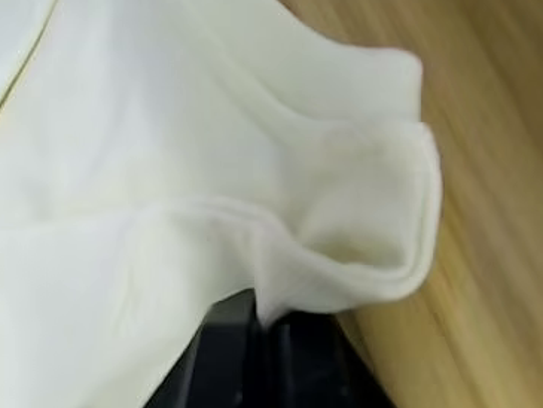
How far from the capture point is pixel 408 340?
0.264 ft

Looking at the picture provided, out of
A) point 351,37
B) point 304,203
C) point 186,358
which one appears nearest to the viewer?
point 186,358

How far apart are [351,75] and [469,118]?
2.6cm

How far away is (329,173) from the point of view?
91mm

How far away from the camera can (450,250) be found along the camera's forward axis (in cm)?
8.5

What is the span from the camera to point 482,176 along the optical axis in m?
0.092

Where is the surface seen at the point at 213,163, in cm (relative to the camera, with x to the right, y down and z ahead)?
(-1.4, -0.9, 10.7)

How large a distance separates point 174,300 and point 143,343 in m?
0.014

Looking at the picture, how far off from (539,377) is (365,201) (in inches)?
1.76

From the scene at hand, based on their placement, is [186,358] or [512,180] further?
[512,180]

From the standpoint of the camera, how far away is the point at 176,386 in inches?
2.47

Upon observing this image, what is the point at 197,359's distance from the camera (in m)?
0.065

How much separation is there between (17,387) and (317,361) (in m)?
0.094

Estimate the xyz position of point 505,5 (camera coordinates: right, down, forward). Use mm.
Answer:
(51, -43, 105)

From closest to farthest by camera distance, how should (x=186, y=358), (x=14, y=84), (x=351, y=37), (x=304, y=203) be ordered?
1. (x=186, y=358)
2. (x=304, y=203)
3. (x=351, y=37)
4. (x=14, y=84)

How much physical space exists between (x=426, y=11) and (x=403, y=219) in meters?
0.060

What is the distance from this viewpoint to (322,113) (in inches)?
3.84

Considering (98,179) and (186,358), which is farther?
(98,179)

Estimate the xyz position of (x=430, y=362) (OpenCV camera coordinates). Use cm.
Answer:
(3.0, 3.0, 8.3)

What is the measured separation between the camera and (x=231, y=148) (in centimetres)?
10.7

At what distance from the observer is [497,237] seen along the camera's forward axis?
0.287 ft

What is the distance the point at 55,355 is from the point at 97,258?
0.027 metres

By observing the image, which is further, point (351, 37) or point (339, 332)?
point (351, 37)
